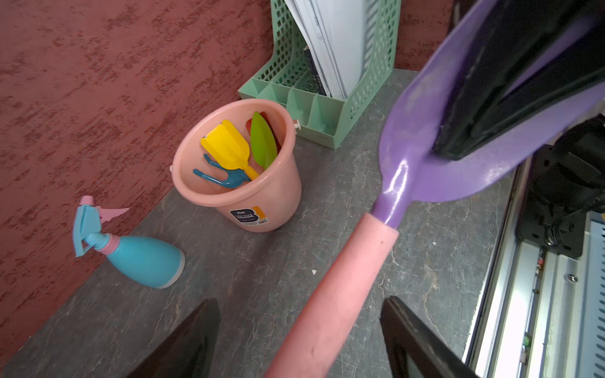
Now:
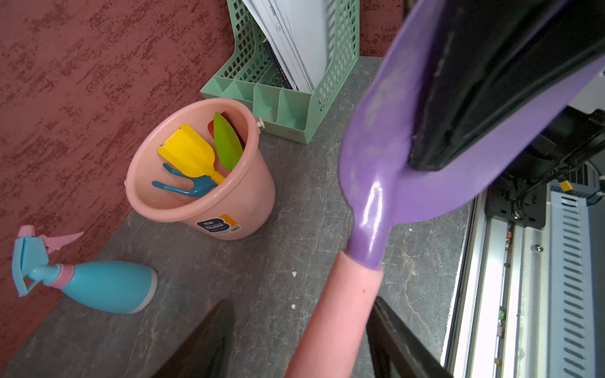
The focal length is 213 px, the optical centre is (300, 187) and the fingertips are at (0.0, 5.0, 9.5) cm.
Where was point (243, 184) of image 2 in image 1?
[276, 179]
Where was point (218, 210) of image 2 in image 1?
[251, 201]
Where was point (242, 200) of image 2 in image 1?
[272, 195]
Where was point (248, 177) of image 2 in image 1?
[281, 173]
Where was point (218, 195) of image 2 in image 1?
[256, 187]
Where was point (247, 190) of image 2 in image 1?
[277, 186]
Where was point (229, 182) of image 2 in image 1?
[266, 176]
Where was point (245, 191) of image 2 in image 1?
[275, 186]
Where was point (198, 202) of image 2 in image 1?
[235, 191]
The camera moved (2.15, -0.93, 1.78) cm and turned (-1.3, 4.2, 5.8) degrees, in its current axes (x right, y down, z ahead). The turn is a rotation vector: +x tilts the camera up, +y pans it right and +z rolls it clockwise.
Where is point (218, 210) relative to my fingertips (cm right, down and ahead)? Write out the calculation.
In image 1: (251, 201)
Lens distortion: small
With the camera's turn undone = (251, 201) rotated by (1.3, -4.2, -5.8) degrees = (236, 202)
Disparity in x = 236 - 218 = 18 px
Pixels from centre = 236 - 300 = -64 px
Depth = (focal length · move right - pixels from centre · move ahead) / disparity = (213 · 2.15 - (-64) · 1.78) / 18 = (457.95 - (-113.92)) / 18 = 571.87 / 18 = 31.8 cm
Right of the camera ≈ -12.1 cm
Down from the camera ≈ 3.2 cm
From the fingertips = (right, down, depth) - fingertips = (-12.1, 3.2, 31.8) - (0.0, 5.0, 9.5) = (-12.1, -1.8, 22.3) cm
Would closing now pinch that exact spot? no
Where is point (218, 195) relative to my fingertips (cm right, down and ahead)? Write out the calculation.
In image 1: (256, 187)
Lens distortion: small
With the camera's turn undone = (256, 187) rotated by (1.3, -4.2, -5.8) degrees = (239, 187)
Disparity in x = 239 - 218 = 21 px
Pixels from centre = 239 - 300 = -61 px
Depth = (focal length · move right - pixels from centre · move ahead) / disparity = (213 · 2.15 - (-61) · 1.78) / 21 = (457.95 - (-108.58)) / 21 = 566.53 / 21 = 27.0 cm
Right of the camera = (x - centre x) · depth / focal length = (218 - 300) · 27.0 / 213 = -10.4 cm
Down from the camera = (y - centre y) · depth / focal length = (195 - 187) · 27.0 / 213 = 1.0 cm
From the fingertips = (right, down, depth) - fingertips = (-10.4, 1.0, 27.0) - (0.0, 5.0, 9.5) = (-10.4, -4.0, 17.5) cm
Would closing now pinch that exact spot? no
